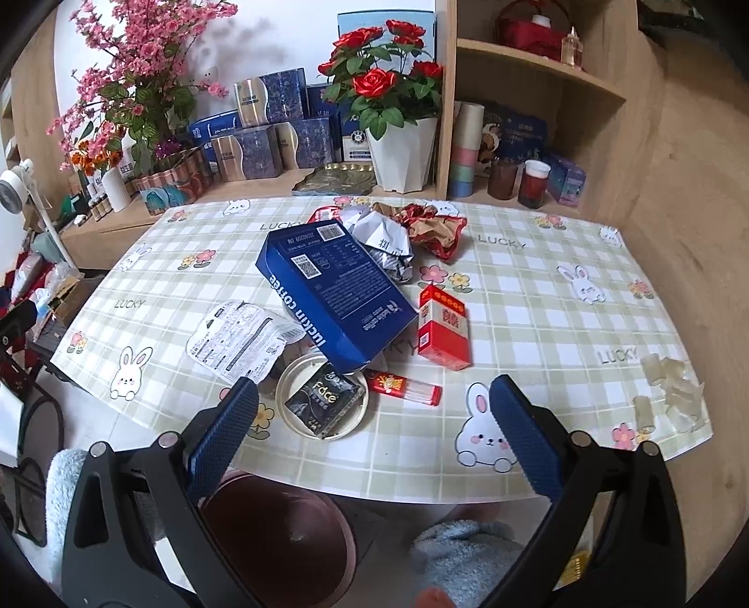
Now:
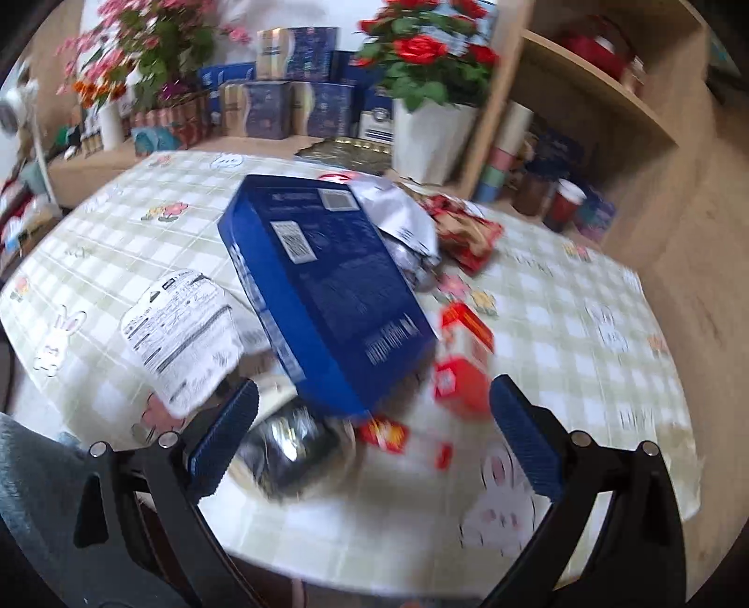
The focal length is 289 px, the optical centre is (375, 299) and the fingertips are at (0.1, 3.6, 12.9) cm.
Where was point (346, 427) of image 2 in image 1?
[360, 379]
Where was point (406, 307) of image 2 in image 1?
[390, 295]
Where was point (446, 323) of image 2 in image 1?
[423, 302]
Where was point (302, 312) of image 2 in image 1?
[322, 309]
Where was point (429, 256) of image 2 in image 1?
[405, 256]
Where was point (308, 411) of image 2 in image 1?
[335, 374]
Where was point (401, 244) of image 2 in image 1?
[383, 252]
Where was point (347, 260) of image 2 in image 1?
[344, 271]
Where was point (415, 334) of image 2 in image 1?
[396, 310]
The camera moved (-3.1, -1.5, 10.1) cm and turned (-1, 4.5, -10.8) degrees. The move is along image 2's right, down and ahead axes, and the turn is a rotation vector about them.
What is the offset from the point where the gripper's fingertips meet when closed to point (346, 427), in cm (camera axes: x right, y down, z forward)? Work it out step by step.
In image 1: (360, 379)
Lens distortion: too large to triangulate
Depth ≈ 17.3 cm
Right of the camera ≈ -1.9 cm
Down from the camera ≈ 8.2 cm
From the fingertips = (right, down, depth) - fingertips = (-1.9, 8.2, 17.3) - (0.1, 3.6, 12.9) = (-2.0, 4.6, 4.4) cm
If I closed now, would that point be between the fingertips? no
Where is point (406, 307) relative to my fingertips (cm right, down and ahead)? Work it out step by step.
In image 1: (390, 295)
Lens distortion: small
Without the rotation = (390, 295) rotated by (1, -4.5, 10.8) degrees = (368, 291)
Disparity in x = 368 - 406 = -38 px
Pixels from centre = 368 - 375 = -7 px
Depth = (focal length · move right - pixels from centre · move ahead) / disparity = (289 · (-3.1) - (-7) · 10.1) / (-38) = (-895.9 - (-70.7)) / (-38) = -825.2 / (-38) = 21.7 cm
Right of the camera = (x - centre x) · depth / focal length = (406 - 375) · 21.7 / 289 = 2.3 cm
Down from the camera = (y - centre y) · depth / focal length = (307 - 299) · 21.7 / 289 = 0.6 cm
From the fingertips = (right, down, depth) - fingertips = (2.3, 0.6, 21.7) - (0.1, 3.6, 12.9) = (2.2, -3.0, 8.8) cm
If I closed now, would that point be between the fingertips? no
